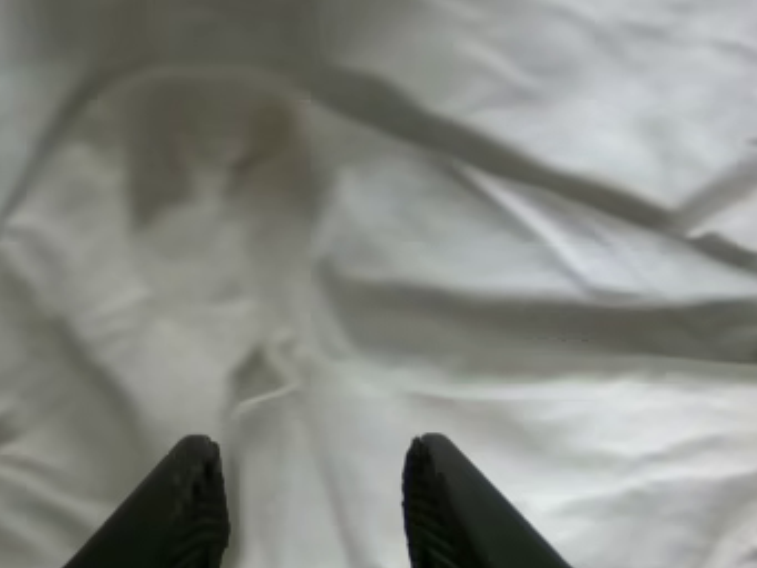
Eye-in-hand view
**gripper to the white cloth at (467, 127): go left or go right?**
Right.

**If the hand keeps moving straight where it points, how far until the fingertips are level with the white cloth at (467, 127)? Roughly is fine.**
9 cm.

